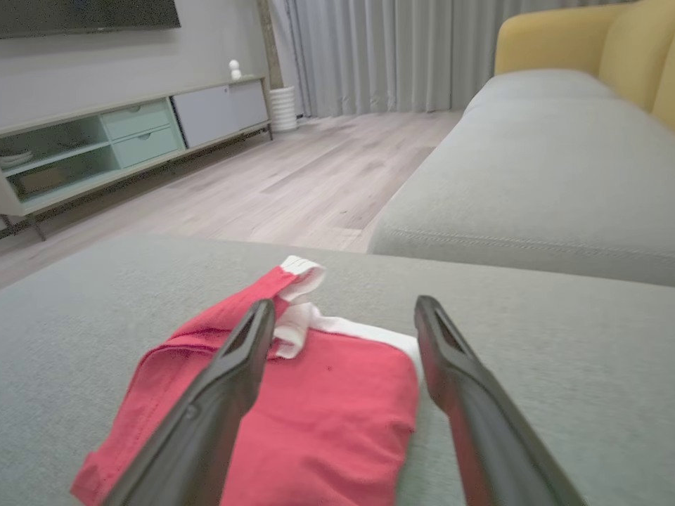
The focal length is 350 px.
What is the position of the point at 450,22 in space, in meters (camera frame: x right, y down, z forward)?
(0.932, -1.903, 2.964)

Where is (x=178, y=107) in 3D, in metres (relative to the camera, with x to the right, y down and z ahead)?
(-0.963, -0.883, 2.172)

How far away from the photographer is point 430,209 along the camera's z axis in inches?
21.19

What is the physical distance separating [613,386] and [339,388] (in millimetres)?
165

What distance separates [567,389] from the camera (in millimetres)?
196

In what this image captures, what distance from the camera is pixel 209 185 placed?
2066 mm

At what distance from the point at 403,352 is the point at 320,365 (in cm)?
4.8

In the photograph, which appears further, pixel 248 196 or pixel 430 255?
pixel 248 196

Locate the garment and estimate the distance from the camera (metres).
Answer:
(325, 408), 0.164 metres

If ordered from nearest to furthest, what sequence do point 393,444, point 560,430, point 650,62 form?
1. point 393,444
2. point 560,430
3. point 650,62

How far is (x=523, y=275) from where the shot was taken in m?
0.325

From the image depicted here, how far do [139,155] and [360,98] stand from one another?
91.10 inches

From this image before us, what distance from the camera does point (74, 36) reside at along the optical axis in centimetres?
192.5

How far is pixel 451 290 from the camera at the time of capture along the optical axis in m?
0.305

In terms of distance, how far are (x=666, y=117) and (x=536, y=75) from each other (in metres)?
0.963

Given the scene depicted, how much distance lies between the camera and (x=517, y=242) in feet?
1.493

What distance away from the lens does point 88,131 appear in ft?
6.089

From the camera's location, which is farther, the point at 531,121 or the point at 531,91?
the point at 531,91
